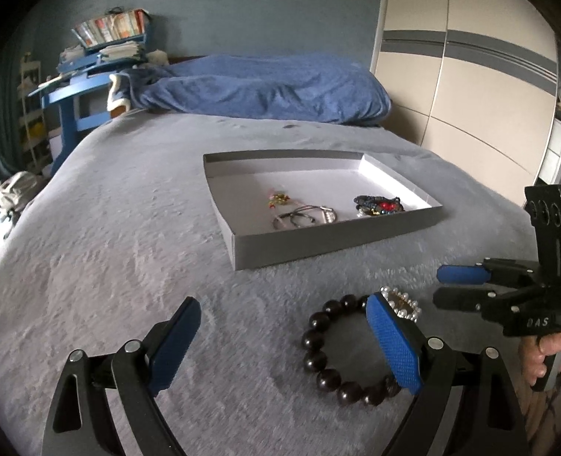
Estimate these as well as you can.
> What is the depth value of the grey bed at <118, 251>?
17.6 cm
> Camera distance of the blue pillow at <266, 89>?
90.0 cm
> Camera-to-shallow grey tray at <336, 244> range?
20.3 cm
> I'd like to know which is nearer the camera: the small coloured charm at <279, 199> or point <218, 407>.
Point <218, 407>
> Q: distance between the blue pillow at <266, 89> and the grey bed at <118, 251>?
98.0 cm
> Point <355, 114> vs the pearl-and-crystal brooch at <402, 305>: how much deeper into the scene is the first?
79.1 cm
